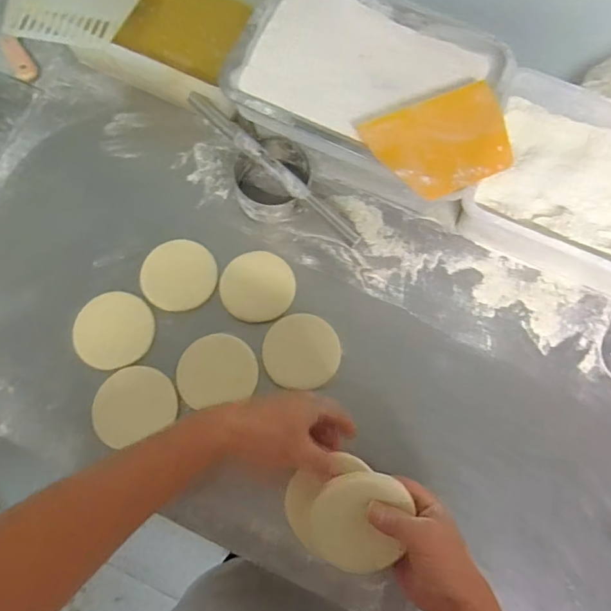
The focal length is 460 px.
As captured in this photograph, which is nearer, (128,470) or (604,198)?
(128,470)

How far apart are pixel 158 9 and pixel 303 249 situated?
0.495 meters

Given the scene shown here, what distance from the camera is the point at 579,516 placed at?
59.0 cm

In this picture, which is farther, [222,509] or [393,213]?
[393,213]

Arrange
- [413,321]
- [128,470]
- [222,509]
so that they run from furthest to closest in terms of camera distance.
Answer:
1. [413,321]
2. [222,509]
3. [128,470]

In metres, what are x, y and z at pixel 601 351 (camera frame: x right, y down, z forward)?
(0.418, 0.064, 0.640)

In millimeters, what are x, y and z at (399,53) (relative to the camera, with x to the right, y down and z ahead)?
(139, -372, 654)

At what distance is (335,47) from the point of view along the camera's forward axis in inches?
25.54

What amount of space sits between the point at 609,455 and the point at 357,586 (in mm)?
374

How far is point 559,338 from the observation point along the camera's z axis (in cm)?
64.4

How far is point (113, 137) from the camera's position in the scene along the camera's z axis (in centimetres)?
69.5

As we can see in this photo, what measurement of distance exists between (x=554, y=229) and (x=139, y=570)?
52.91 inches

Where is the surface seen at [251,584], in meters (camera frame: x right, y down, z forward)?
(-0.086, 0.448, 0.750)

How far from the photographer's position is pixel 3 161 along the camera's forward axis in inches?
27.11

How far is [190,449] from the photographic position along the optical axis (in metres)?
0.403

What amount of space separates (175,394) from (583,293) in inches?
23.50

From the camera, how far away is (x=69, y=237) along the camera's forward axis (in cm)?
64.2

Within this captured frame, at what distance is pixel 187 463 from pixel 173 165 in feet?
1.517

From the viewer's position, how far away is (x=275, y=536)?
57.0 centimetres

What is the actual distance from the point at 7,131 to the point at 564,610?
1.019 m

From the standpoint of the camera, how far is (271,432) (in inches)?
16.80

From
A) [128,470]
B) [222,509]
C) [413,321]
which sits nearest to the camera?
[128,470]

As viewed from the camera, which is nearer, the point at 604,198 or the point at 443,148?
the point at 443,148
